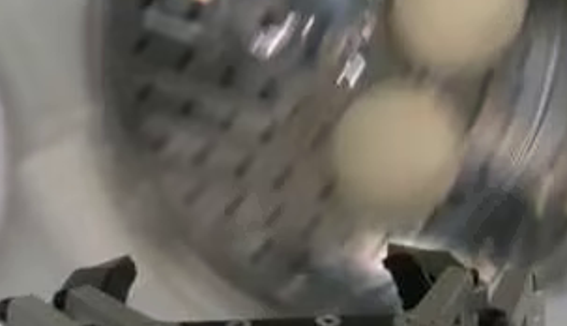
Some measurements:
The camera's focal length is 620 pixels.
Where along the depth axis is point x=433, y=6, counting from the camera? 0.339 m, roughly.
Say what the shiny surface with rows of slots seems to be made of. It seems to be made of shiny metal.
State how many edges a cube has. Twelve
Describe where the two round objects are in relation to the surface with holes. They appear to be resting on the perforated surface, next to each other.
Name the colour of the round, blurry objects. Pale cream
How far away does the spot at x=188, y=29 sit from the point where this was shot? That's 0.331 m.
